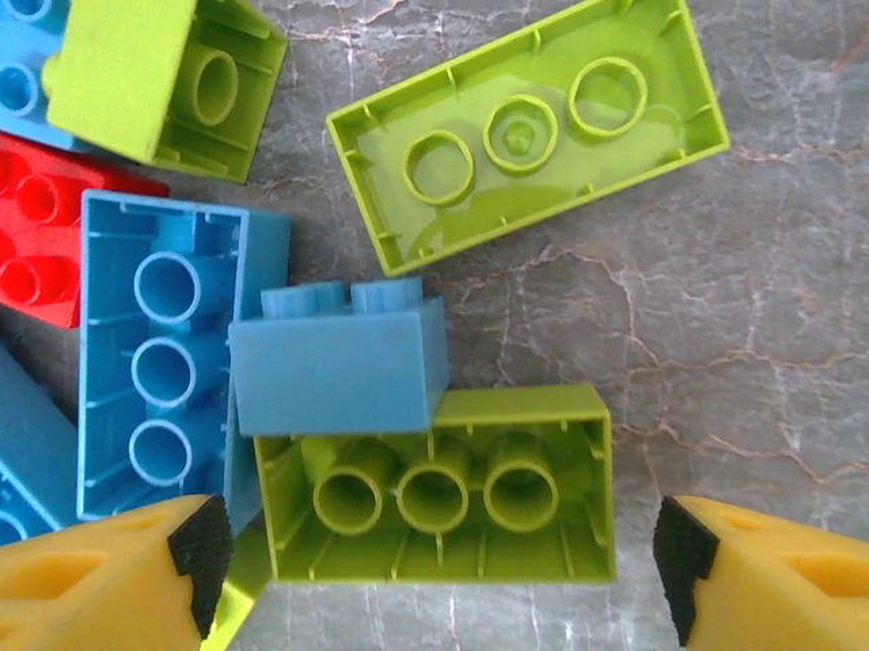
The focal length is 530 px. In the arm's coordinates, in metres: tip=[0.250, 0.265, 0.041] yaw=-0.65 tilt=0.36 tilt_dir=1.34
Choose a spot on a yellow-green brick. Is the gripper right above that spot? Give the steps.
Yellow-green brick: pixel (435, 502)
Where the gripper would land: (445, 509)
Gap right in the image: about -0.003 m
Gap up in the image: about -0.001 m
Image right, in the arm's axes = (cos(yaw), sin(yaw)) = (cos(-0.65), sin(-0.65)) = (0.796, -0.605)
Image up, in the arm's axes = (-sin(yaw), cos(yaw)) = (0.605, 0.796)
Move = gap right * image right + gap up * image up = -0.003 * (0.796, -0.605) + (-0.001) * (0.605, 0.796) = (-0.003, 0.001) m
Goal = tip + move = (0.250, 0.265) + (-0.003, 0.001) = (0.247, 0.266) m
Length of the move = sqrt((-0.003)^2 + 0.001^2) = 0.003 m
Lined up (within 0.02 m)? 0.003 < 0.02, so yes
